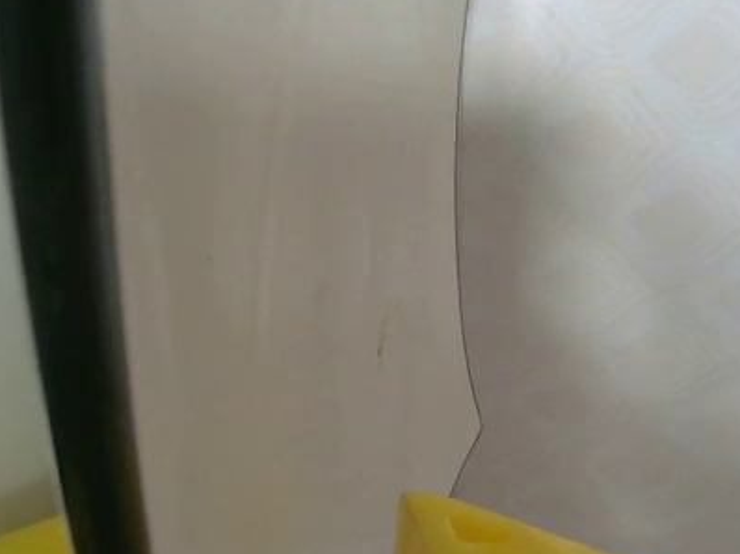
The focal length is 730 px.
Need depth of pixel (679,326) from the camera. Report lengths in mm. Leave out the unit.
325

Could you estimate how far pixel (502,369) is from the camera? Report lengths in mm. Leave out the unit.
360

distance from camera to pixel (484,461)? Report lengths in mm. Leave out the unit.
384

